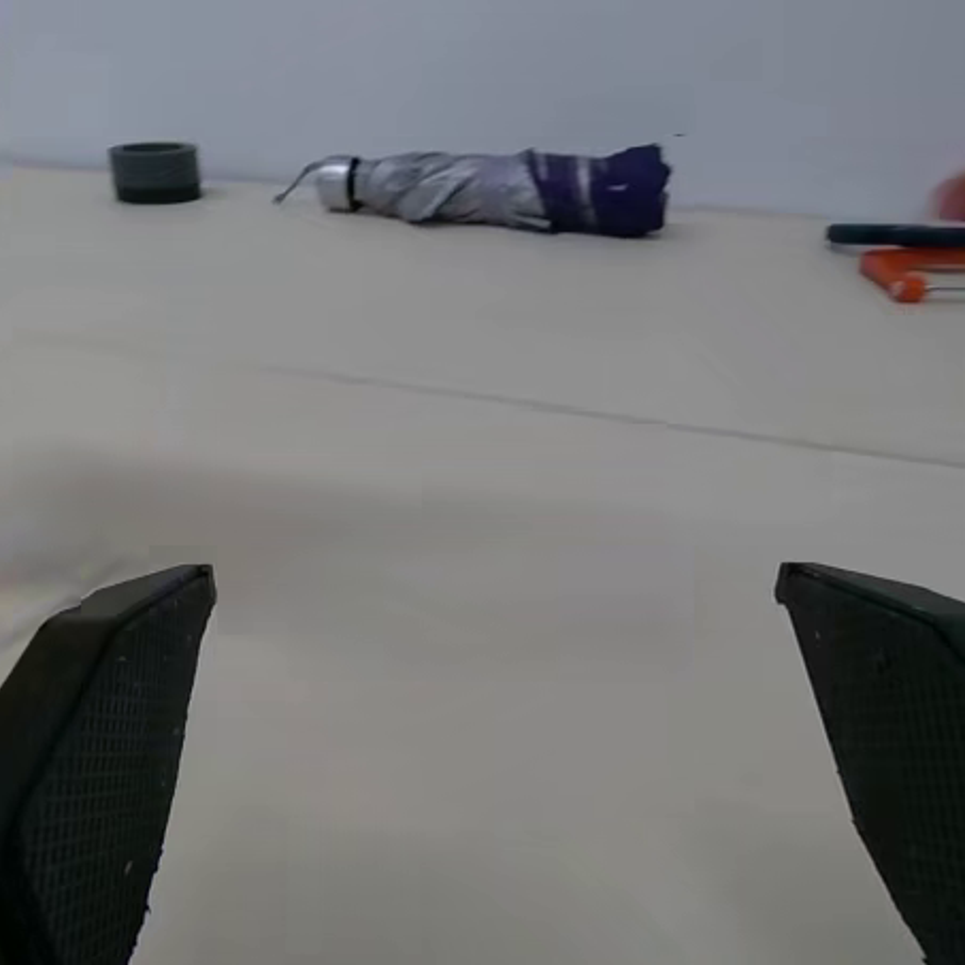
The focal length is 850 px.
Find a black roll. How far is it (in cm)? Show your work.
Location: (154, 171)
Edge pixels: (111, 172), (199, 172)
Apparent size = 199 - 111 = 88 px
Real size: about 6.4 cm
Depth = focal length * real size / apparent size = 850 * 6.4 / 88 = 61.8 cm
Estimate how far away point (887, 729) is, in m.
0.081
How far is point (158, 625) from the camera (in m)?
0.085
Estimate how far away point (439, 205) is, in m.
0.549
